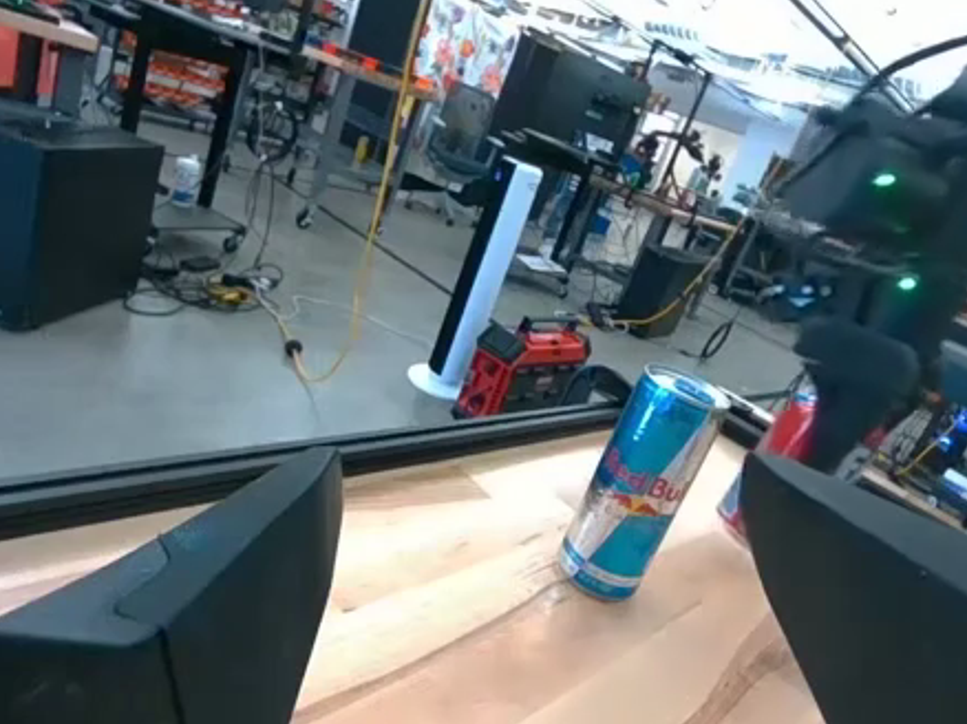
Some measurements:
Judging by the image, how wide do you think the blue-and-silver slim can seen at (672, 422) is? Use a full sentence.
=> The physical width of the blue-and-silver slim can seen at (672, 422) comes out to 0.048 m.
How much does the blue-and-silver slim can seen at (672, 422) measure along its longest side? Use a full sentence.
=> At its longest, the blue-and-silver slim can seen at (672, 422) measures roughly 0.139 m.
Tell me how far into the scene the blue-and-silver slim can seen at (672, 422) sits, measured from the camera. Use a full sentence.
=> By my estimate, the blue-and-silver slim can seen at (672, 422) is 0.380 m from the camera.
